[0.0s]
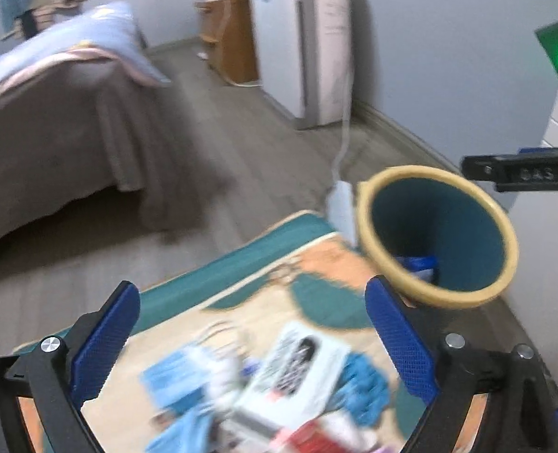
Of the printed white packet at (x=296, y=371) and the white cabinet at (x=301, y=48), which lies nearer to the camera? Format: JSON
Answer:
{"result": "printed white packet"}
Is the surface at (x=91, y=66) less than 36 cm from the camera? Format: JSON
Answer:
{"result": false}
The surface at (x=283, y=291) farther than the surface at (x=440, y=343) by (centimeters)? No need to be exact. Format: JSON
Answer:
{"result_cm": 27}
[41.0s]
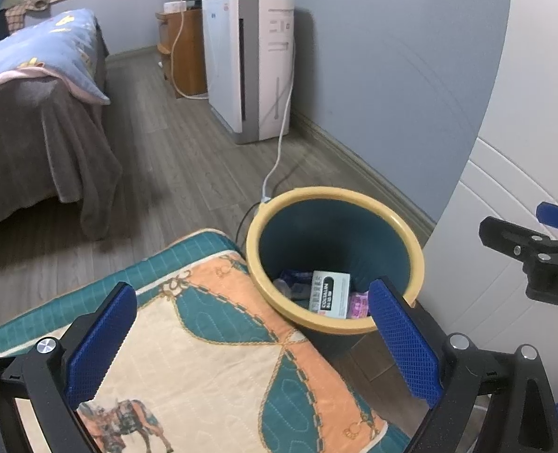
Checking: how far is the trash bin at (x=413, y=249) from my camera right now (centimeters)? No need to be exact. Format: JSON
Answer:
{"result_cm": 40}
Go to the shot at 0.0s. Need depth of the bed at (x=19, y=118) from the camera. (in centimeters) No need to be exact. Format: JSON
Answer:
{"result_cm": 44}
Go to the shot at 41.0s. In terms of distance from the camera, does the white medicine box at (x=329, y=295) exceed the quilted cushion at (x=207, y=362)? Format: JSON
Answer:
{"result": true}
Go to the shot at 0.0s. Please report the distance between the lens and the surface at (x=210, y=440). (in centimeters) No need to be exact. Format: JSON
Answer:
{"result_cm": 23}
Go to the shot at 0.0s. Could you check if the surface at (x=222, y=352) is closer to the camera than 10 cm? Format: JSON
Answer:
{"result": false}
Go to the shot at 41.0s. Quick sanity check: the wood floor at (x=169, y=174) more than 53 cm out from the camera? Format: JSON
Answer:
{"result": true}
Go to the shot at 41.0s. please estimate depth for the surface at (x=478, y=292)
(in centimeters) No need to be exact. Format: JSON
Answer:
{"result_cm": 45}
